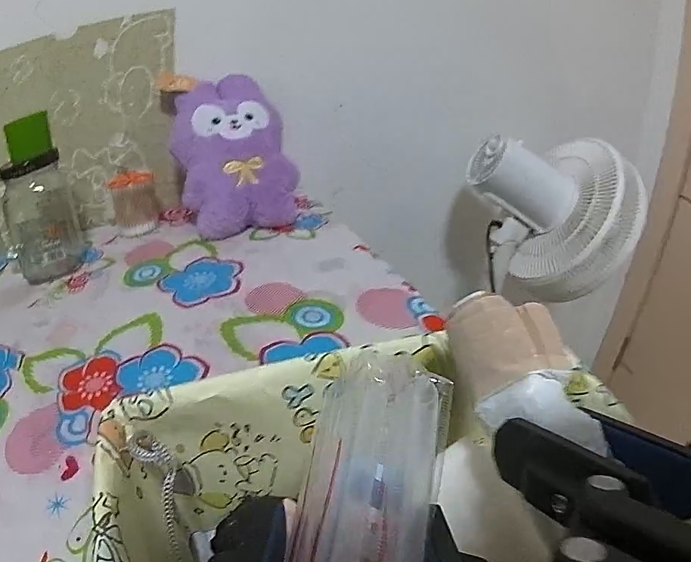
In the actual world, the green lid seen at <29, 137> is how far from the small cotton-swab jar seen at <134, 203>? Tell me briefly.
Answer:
They're about 161 mm apart.
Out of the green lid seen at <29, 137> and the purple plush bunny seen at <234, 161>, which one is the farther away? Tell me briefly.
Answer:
It's the purple plush bunny.
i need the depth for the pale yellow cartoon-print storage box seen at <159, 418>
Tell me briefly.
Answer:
It's roughly 155 mm from the lens.
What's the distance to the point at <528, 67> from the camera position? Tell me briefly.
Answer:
Depth: 746 mm.
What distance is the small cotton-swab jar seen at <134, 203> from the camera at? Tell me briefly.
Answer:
I'd estimate 517 mm.
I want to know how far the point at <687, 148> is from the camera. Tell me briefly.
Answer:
The camera is 854 mm from the point at <687, 148>.
